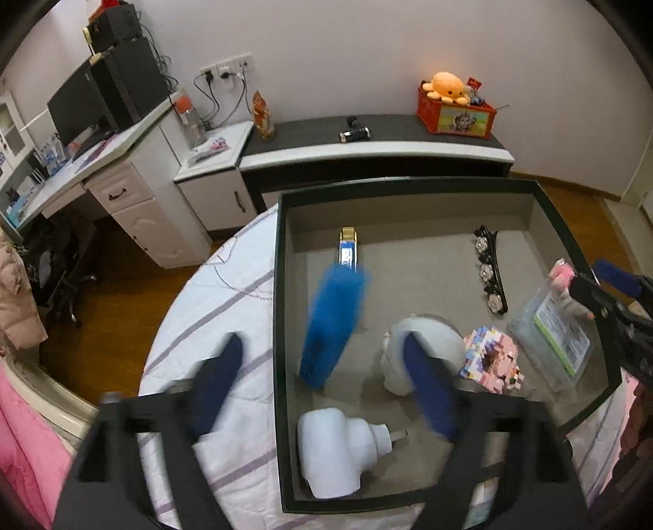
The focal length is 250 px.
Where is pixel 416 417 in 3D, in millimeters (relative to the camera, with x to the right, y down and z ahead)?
(70, 108, 149)

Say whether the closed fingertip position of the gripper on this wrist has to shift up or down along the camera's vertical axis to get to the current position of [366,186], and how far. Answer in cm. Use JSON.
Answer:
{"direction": "up", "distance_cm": 10.5}

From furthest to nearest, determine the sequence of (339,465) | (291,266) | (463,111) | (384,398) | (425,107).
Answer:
(425,107) > (463,111) > (291,266) > (384,398) > (339,465)

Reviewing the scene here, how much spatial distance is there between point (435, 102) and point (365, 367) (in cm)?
104.0

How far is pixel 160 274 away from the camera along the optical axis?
1.165 m

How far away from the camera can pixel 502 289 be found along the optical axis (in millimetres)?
178

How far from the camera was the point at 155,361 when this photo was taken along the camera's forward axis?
19.4 centimetres

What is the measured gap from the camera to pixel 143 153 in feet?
2.216

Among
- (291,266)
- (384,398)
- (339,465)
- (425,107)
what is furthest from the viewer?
(425,107)

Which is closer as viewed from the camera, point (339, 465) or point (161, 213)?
point (339, 465)

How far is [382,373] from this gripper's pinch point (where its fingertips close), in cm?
7.5

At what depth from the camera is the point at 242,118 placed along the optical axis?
101.9cm

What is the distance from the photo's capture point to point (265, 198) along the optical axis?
1019 mm

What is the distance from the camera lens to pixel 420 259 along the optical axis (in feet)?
0.714

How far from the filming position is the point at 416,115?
99.4 cm

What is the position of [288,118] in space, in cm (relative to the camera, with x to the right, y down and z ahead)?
(-14.8, -71.4, 104.1)

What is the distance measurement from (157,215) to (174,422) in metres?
1.033

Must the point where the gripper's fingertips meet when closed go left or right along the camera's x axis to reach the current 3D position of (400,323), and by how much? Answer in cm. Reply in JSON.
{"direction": "right", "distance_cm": 4.6}

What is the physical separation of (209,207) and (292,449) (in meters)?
1.105

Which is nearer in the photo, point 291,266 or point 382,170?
point 291,266

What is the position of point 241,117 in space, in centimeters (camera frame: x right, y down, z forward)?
(-37.9, -72.7, 101.6)

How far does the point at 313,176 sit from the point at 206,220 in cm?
56.4

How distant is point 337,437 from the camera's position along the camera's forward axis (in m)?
0.114

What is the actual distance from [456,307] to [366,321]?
0.080 meters

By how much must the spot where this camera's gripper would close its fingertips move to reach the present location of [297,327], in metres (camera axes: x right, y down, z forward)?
(-0.017, 0.010, 0.055)

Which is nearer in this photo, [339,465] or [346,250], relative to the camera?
[339,465]

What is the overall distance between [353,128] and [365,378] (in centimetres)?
100.7
